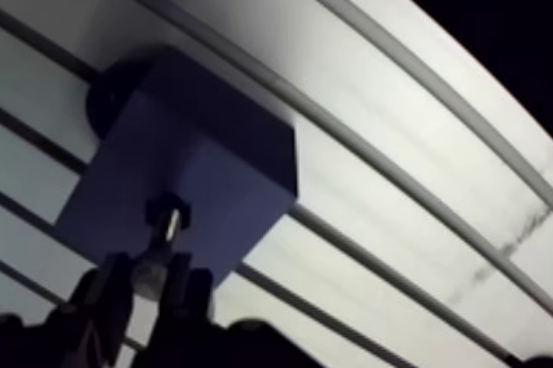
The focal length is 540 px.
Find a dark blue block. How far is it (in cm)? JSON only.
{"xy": [198, 146], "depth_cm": 19.8}
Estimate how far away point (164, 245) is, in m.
0.19
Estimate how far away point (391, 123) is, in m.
0.26
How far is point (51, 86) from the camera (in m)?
0.26
